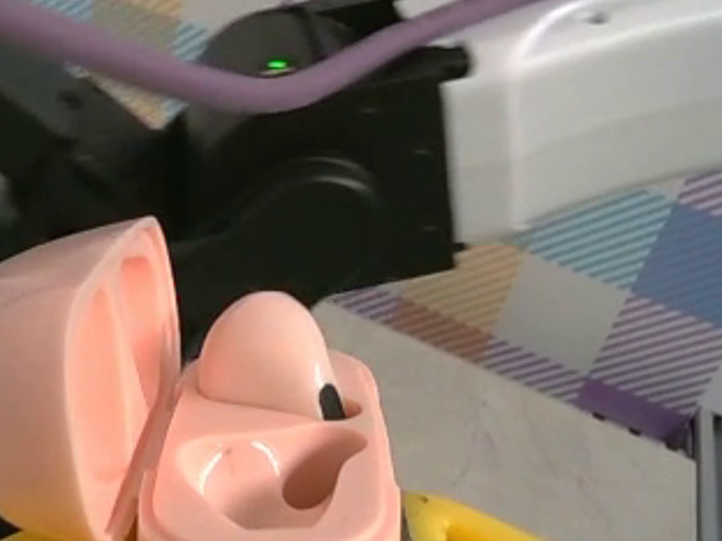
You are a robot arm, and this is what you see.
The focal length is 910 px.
Of the pair the spot at (167,461) and the spot at (440,109), the one farther out is the spot at (440,109).
The camera's distance to the spot at (459,54) comes out to 21.3 centimeters.
The depth of the spot at (503,243) is 78.5 centimeters.
Of the spot at (417,17) and the spot at (114,234), the more distant from the viewpoint is the spot at (417,17).
Going straight from the spot at (137,403) to the spot at (459,54) covers 15.3 centimeters.
